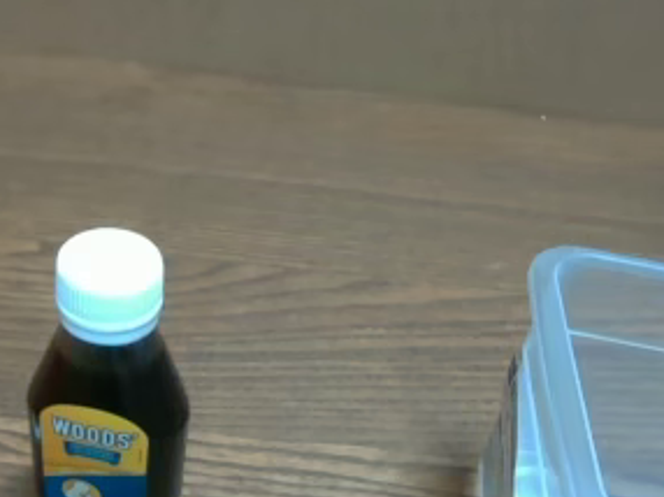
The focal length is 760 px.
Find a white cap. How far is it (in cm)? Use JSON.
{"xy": [107, 256], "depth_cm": 20.8}
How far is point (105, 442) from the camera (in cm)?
23.3
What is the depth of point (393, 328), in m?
0.374
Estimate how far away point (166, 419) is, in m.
0.233
